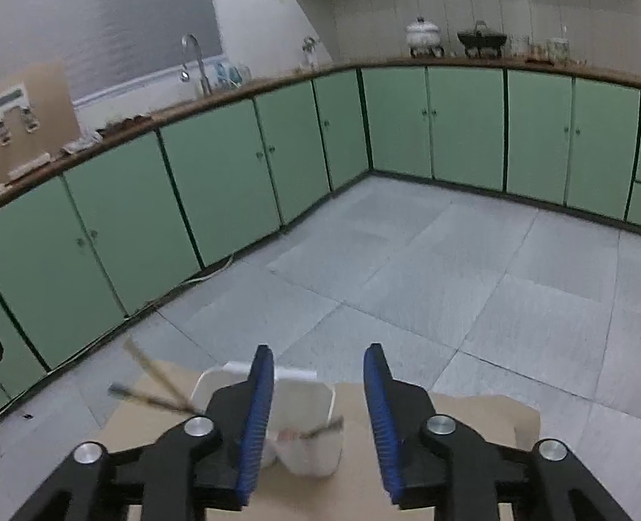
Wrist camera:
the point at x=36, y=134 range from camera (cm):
114
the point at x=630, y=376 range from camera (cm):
86
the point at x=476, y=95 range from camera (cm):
175
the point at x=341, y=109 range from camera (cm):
212
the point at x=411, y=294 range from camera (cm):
144
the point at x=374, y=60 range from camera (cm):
213
